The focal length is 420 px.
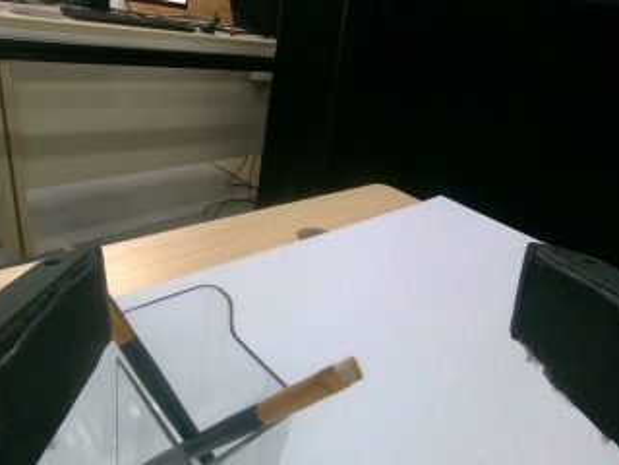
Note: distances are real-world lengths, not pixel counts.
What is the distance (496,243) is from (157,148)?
1386mm

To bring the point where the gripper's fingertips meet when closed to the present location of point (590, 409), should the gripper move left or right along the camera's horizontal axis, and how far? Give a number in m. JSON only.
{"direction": "right", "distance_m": 0.050}

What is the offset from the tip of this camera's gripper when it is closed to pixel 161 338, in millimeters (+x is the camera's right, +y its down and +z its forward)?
(-58, 35, 49)

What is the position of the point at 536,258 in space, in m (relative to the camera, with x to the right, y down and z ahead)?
(0.045, 0.005, 0.089)

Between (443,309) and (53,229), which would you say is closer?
(443,309)

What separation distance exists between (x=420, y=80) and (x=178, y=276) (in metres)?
1.194

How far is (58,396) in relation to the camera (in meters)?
0.064

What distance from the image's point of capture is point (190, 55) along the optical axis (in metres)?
1.049

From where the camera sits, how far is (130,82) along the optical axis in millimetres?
1392

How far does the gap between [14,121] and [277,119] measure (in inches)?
31.85

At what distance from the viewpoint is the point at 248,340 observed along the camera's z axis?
29.5 centimetres

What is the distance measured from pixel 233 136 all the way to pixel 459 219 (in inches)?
58.17

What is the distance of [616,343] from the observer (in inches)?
2.84

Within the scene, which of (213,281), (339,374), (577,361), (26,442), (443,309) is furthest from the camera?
(443,309)

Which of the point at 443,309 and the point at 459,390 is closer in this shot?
the point at 459,390

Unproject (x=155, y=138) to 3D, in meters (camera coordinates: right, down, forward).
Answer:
(-0.595, -0.364, 1.572)

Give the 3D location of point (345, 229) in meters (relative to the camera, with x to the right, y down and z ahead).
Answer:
(0.040, -0.003, 0.485)

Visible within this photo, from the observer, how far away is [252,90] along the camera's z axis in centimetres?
184.9

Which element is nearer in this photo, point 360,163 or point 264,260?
point 264,260

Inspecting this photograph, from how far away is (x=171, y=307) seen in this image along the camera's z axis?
16.3 centimetres

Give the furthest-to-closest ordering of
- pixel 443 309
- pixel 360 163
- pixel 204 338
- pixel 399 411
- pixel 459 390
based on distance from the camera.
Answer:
1. pixel 360 163
2. pixel 443 309
3. pixel 459 390
4. pixel 399 411
5. pixel 204 338

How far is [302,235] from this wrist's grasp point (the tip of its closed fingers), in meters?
0.381

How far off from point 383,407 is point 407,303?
0.126 metres

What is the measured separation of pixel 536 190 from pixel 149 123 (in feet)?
4.193

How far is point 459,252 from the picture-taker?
0.493 meters

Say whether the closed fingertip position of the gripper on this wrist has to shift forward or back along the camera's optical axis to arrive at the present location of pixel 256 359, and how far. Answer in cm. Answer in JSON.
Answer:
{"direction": "forward", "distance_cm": 5.0}

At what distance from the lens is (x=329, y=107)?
1530mm
